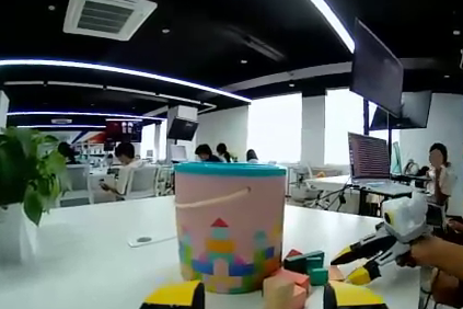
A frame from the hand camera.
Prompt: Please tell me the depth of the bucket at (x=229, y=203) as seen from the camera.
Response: About 322 mm

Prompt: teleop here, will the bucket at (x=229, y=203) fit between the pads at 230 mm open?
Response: Yes

